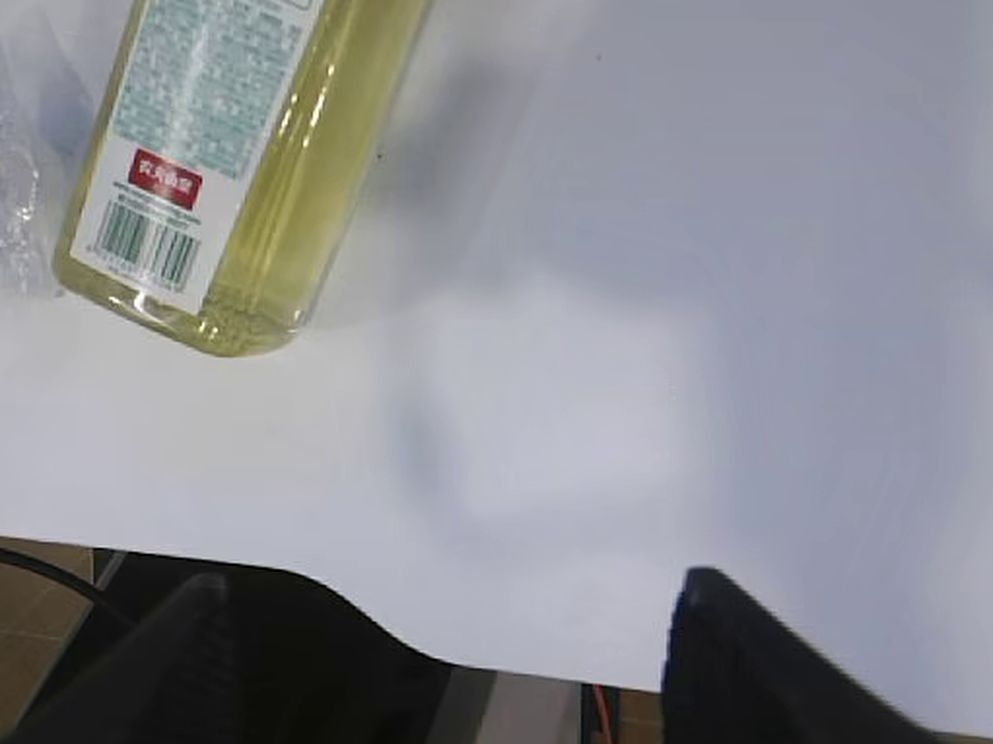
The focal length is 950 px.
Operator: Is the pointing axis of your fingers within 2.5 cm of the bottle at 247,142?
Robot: no
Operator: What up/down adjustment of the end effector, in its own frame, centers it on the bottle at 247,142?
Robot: 3.4 cm up
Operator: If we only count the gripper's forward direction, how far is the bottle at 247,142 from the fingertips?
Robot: 13.5 cm
